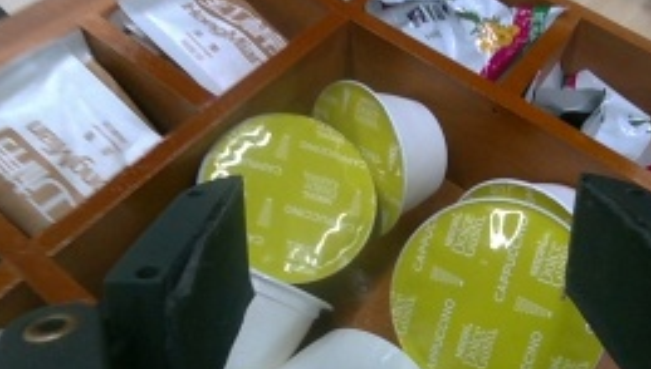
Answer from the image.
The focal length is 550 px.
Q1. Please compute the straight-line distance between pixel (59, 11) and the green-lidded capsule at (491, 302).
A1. 16.5 cm

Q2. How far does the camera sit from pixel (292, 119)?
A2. 17.3 cm

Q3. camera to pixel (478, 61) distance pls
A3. 20.2 cm

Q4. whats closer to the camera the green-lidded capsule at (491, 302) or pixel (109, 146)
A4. The green-lidded capsule at (491, 302)

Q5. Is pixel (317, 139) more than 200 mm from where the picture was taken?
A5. Nope

